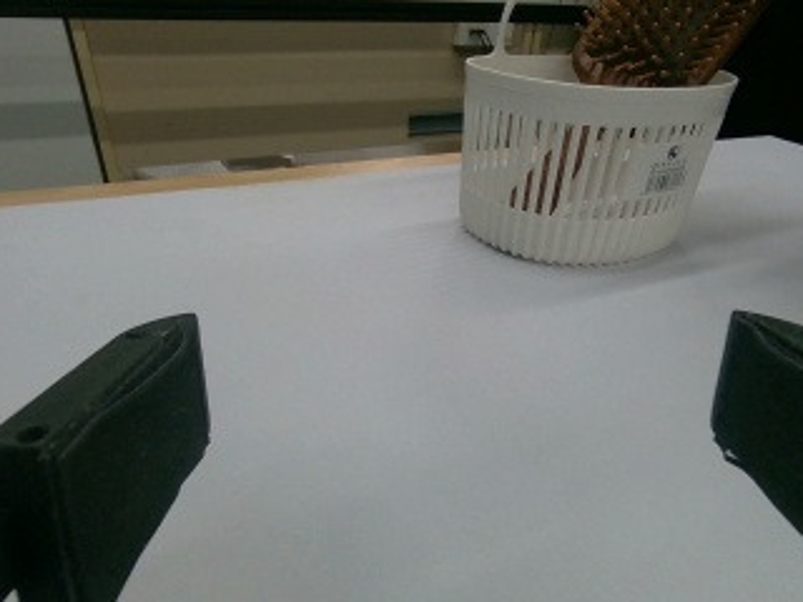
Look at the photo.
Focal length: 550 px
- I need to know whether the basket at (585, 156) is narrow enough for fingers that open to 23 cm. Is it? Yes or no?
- yes
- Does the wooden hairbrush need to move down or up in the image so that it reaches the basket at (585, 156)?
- down
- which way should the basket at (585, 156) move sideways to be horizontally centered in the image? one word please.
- left
